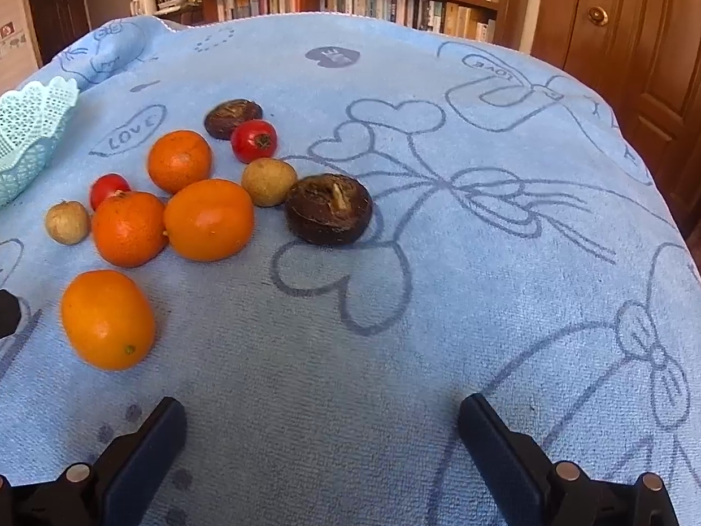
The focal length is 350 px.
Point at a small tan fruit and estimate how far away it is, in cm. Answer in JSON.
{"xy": [68, 217], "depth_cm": 15.3}
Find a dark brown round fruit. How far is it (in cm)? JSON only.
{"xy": [329, 209], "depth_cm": 14.6}
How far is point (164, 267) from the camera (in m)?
0.154
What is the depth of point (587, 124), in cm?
24.4
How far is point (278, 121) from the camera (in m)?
0.232
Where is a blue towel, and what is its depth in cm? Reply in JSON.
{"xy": [322, 517], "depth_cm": 9.4}
